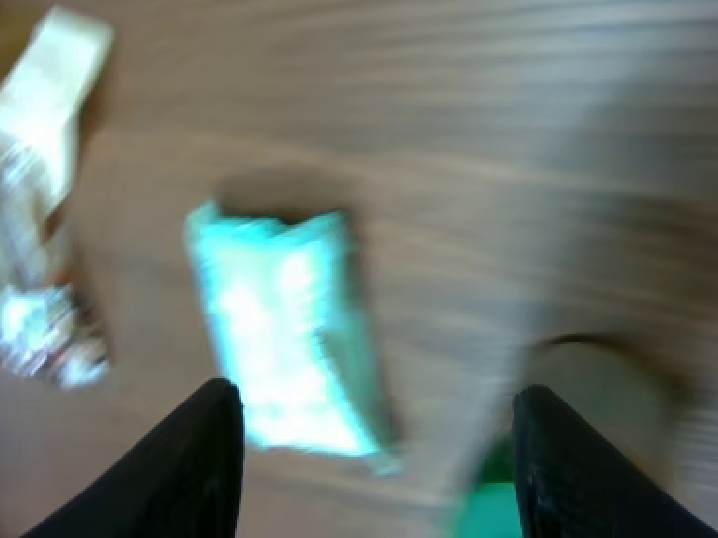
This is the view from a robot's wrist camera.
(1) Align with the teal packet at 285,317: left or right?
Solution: I'd say left.
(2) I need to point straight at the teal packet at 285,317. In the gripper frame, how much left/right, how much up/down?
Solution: The gripper should go 4.3 cm left and 9.7 cm down.
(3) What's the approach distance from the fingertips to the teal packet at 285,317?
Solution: Something like 15.5 cm.
